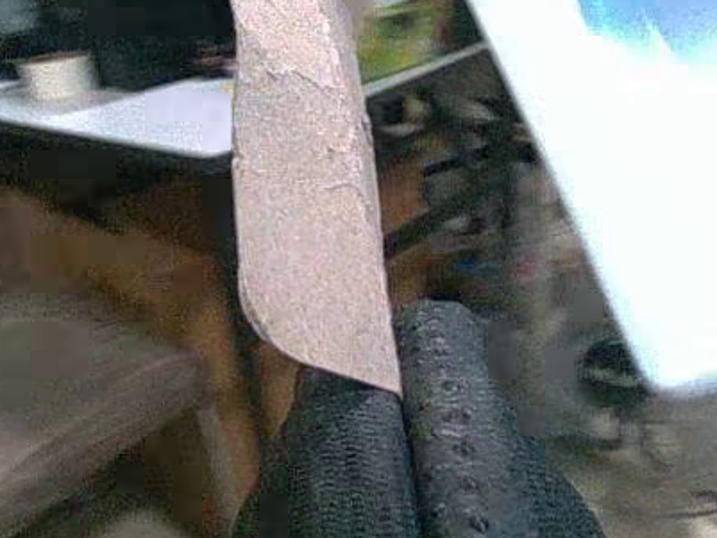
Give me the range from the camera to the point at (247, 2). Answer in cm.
10.6cm
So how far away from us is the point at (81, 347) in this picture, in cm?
94.4cm
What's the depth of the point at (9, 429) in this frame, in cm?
82.2cm
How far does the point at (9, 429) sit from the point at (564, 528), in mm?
890mm
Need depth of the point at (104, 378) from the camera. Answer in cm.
88.6cm
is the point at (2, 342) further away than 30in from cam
yes
